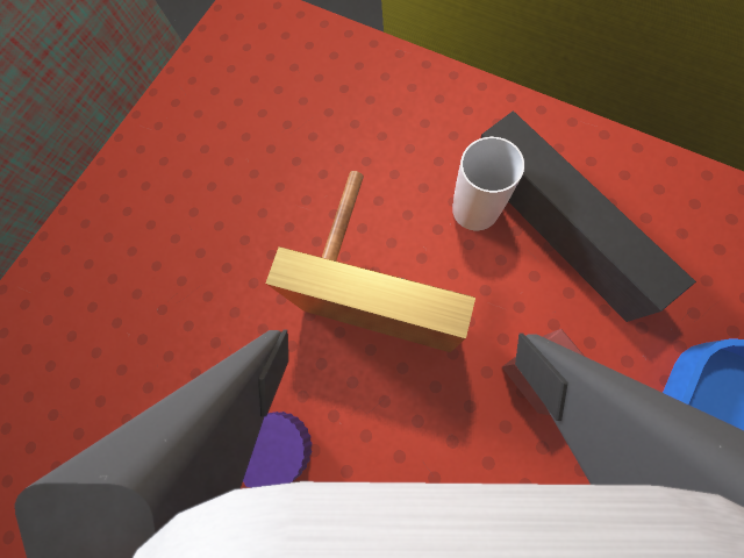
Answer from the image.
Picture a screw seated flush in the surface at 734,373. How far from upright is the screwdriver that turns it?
0°

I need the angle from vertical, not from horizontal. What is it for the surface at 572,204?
90°

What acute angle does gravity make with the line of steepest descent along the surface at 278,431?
90°

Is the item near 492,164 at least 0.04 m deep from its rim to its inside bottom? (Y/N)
Y

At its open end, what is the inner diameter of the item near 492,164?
0.04 m

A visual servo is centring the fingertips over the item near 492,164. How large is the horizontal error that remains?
0.14 m

